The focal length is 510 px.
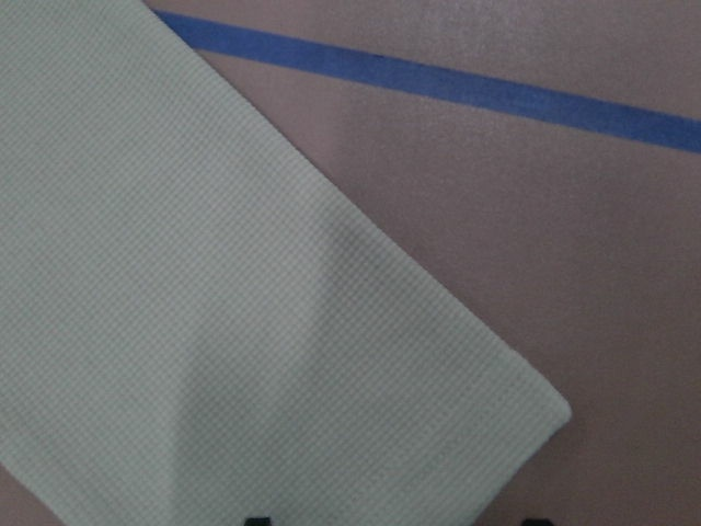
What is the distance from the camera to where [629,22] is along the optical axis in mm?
158

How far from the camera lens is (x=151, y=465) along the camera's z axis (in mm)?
155

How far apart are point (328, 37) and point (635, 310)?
127 mm

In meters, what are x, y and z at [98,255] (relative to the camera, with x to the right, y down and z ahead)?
(-0.081, -0.002, 0.162)

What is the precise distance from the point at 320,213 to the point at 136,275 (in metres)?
0.062

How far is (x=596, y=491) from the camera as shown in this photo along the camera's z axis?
146 millimetres

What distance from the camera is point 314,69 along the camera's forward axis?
164 mm

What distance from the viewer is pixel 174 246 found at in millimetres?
161

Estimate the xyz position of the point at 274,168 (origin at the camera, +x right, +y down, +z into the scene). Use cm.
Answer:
(-2.5, -3.0, 16.1)

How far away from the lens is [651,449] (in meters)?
0.146

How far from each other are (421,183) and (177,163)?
0.256ft

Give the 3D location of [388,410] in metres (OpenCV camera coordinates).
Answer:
(0.011, 0.045, 0.152)

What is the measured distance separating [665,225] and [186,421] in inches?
6.17

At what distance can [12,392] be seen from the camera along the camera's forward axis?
0.523ft

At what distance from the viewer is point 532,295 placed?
6.00 inches

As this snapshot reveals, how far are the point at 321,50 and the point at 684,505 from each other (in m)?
0.175

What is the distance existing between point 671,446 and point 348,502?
9.5 centimetres

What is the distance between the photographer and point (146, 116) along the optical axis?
0.166 metres
